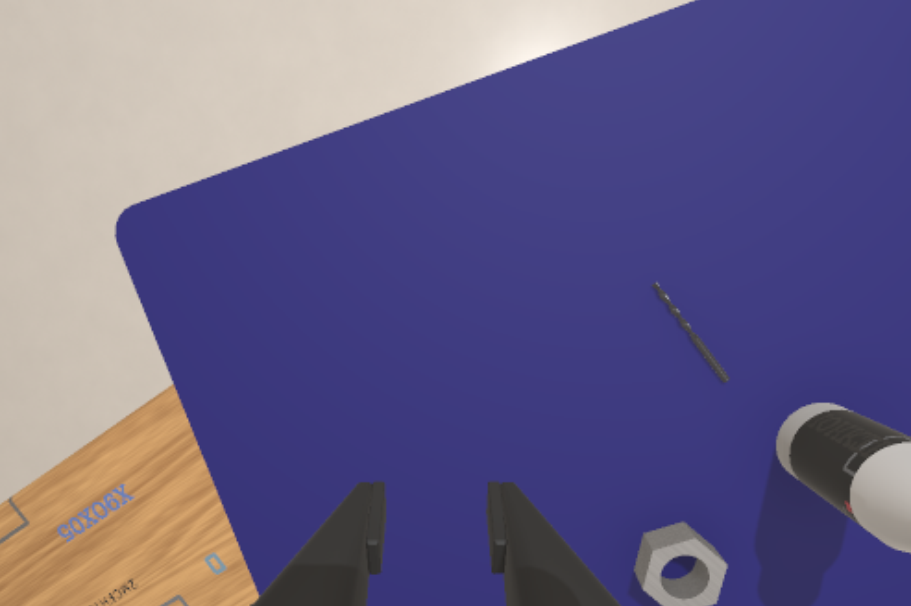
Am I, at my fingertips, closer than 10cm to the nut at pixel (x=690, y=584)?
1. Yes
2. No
2
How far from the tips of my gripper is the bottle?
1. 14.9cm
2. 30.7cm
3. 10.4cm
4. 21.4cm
4
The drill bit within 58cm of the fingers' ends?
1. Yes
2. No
1
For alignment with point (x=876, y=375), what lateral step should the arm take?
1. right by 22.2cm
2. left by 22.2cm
1
